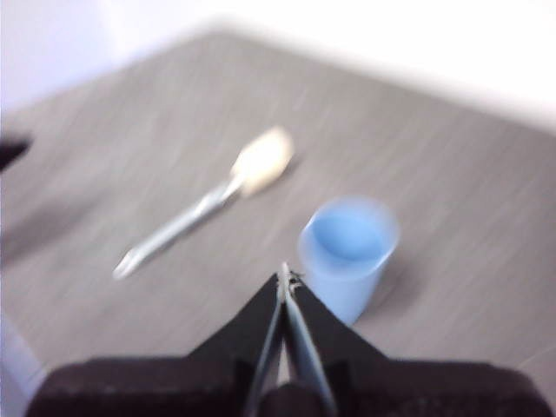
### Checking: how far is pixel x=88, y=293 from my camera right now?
45.5 centimeters.

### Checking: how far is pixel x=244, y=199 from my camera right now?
56.8 centimeters.

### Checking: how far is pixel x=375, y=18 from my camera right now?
75.7 centimeters.

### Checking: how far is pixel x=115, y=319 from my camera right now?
43.0 centimeters.

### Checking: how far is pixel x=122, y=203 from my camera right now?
56.5 centimeters.

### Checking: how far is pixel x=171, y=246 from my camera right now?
50.5 centimeters.

